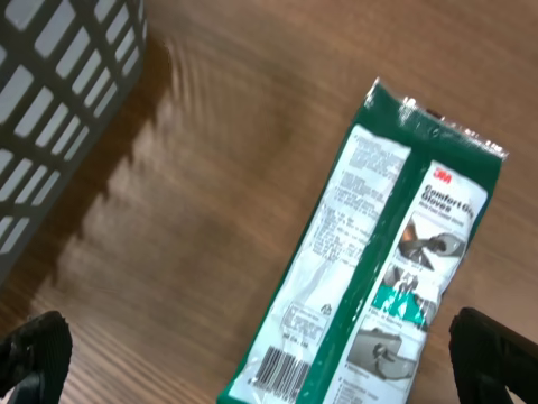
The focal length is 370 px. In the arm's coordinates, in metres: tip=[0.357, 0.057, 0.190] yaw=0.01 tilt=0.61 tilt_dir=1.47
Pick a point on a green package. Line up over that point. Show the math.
Green package: pixel (333, 354)
Spot straight below the gripper: (240, 282)
Error right in the image ≈ 0.071 m
Error up in the image ≈ -0.053 m
Image right, in the arm's axes = (cos(yaw), sin(yaw)) = (cos(0.01), sin(0.01)) = (1.000, 0.010)
Image up, in the arm's axes = (-sin(yaw), cos(yaw)) = (-0.010, 1.000)
Move = error right · image right + error up · image up = 0.071 · (1.000, 0.010) + (-0.053) · (-0.010, 1.000) = (0.072, -0.052) m
New position = tip + move = (0.357, 0.057) + (0.072, -0.052) = (0.429, 0.005) m
Length of the move = √(0.072² + (-0.052)²) = 0.089 m
Lined up before moving (within 0.02 m)? 0.089 ≥ 0.02, so no
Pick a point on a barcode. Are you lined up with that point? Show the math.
Barcode: pixel (280, 375)
Spot straight below the gripper: (240, 282)
Error right in the image ≈ 0.030 m
Error up in the image ≈ -0.067 m
Image right, in the arm's axes = (cos(yaw), sin(yaw)) = (cos(0.01), sin(0.01)) = (1.000, 0.010)
Image up, in the arm's axes = (-sin(yaw), cos(yaw)) = (-0.010, 1.000)
Move = error right · image right + error up · image up = 0.030 · (1.000, 0.010) + (-0.067) · (-0.010, 1.000) = (0.031, -0.067) m
New position = tip + move = (0.357, 0.057) + (0.031, -0.067) = (0.388, -0.010) m
Length of the move = √(0.031² + (-0.067)²) = 0.074 m
Lined up (within 0.02 m)? 0.074 ≥ 0.02, so no
